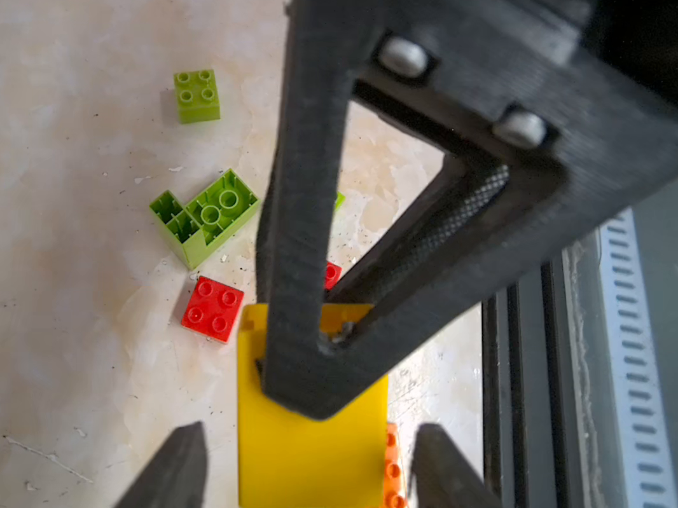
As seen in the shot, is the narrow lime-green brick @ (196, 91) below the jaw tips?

no

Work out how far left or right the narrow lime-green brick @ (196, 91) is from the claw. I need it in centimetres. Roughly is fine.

left 8

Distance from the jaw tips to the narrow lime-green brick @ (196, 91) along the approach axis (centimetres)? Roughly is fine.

27

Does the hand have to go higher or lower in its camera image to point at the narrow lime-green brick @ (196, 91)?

up

